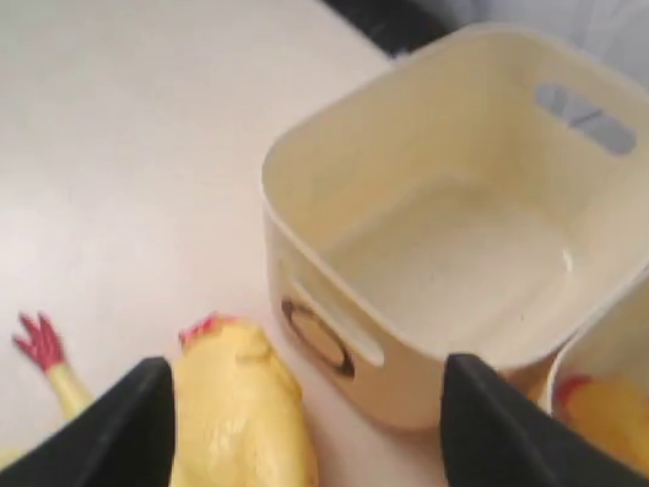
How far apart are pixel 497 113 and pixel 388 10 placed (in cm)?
59.1

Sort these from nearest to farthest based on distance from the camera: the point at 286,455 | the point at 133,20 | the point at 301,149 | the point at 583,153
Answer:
the point at 286,455 → the point at 301,149 → the point at 583,153 → the point at 133,20

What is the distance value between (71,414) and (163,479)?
11.59 inches

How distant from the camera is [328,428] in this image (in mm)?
379

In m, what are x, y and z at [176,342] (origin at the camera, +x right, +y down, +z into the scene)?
(-0.099, 0.066, 0.400)

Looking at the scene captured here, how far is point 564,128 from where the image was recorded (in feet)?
1.418

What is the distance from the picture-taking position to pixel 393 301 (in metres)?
0.434

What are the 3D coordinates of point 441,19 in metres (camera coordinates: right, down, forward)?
(0.183, -0.354, 0.959)

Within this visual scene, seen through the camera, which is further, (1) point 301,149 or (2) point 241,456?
(1) point 301,149

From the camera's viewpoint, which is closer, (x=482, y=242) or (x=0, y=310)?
(x=0, y=310)

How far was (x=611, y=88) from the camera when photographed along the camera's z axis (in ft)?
1.289

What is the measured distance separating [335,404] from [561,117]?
0.848 feet

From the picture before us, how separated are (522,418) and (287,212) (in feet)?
0.962

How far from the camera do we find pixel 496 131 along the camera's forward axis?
47.2cm

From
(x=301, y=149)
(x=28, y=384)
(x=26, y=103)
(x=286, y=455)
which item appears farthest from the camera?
(x=26, y=103)

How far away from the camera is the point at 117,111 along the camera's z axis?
0.521 meters

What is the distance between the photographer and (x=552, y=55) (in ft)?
1.339

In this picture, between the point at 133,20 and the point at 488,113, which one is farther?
the point at 133,20

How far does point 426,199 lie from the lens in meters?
0.493

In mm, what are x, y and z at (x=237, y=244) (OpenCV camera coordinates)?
(-65, 1, 451)

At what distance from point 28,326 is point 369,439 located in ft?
0.755

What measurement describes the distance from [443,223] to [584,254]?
10.5 cm

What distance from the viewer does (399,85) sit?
38.2 cm
